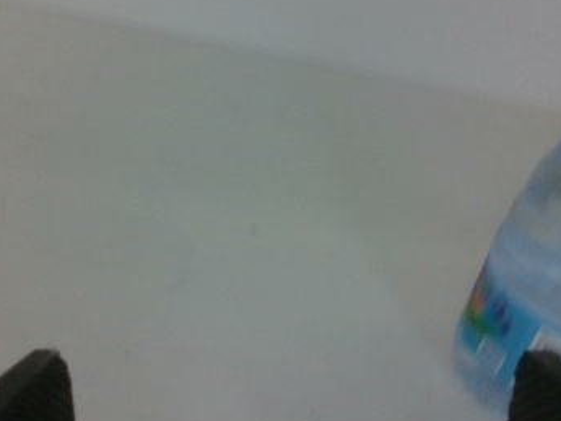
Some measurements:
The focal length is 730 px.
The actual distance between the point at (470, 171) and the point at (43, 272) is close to 26.5 centimetres.
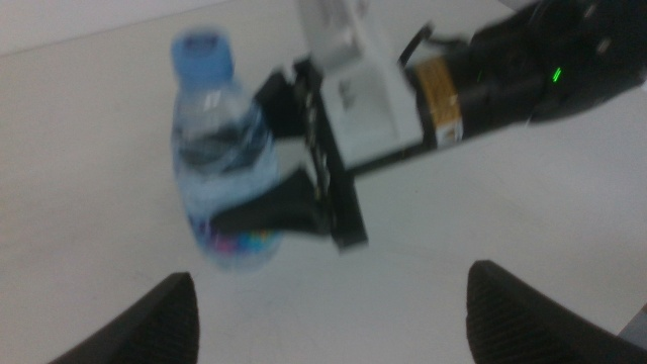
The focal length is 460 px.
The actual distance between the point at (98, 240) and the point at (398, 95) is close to 29.2 centimetres.
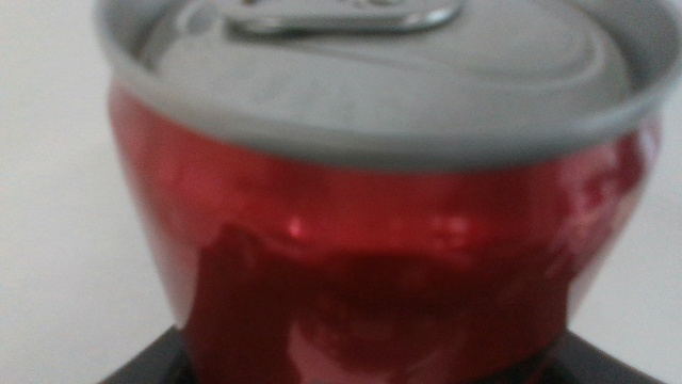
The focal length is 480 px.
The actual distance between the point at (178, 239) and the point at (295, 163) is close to 9.1 centimetres.
